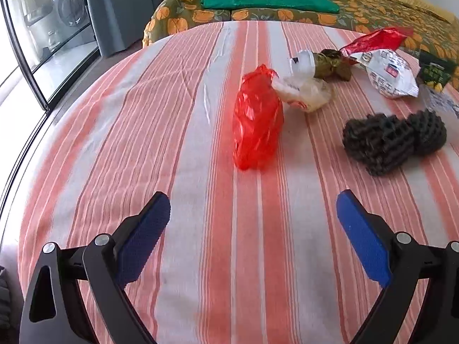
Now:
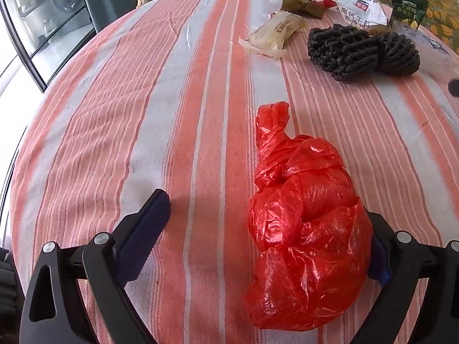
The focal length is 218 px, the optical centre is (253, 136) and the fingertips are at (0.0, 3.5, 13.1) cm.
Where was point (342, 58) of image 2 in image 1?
[382, 158]
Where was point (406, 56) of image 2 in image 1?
[437, 140]
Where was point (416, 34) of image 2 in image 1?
[442, 102]
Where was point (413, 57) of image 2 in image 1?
[442, 138]
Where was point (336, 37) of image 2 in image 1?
[376, 132]
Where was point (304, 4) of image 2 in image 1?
[334, 68]
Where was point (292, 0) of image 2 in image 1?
[325, 66]
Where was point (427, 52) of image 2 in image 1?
[451, 122]
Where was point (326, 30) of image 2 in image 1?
[367, 123]
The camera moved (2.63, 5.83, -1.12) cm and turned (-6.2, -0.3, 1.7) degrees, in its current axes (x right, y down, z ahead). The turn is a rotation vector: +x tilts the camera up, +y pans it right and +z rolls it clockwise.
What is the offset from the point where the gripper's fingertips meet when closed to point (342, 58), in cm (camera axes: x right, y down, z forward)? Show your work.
In image 1: (382, 158)
Lens distortion: too large to triangulate
Estimated depth ≈ 15.1 cm
Right of the camera ≈ 6.9 cm
Down from the camera ≈ -6.1 cm
Offset = (right, down, depth) - fingertips = (6.9, -6.1, 15.1) - (0.0, 3.5, 13.1) = (6.9, -9.6, 2.0) cm
Would closing now pinch that exact spot? no
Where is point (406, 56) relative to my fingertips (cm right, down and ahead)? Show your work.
In image 1: (437, 140)
Lens distortion: too large to triangulate
Estimated depth ≈ 15.8 cm
Right of the camera ≈ 14.5 cm
Down from the camera ≈ -7.6 cm
Offset = (right, down, depth) - fingertips = (14.5, -7.6, 15.8) - (0.0, 3.5, 13.1) = (14.5, -11.1, 2.7) cm
Would closing now pinch that exact spot? no
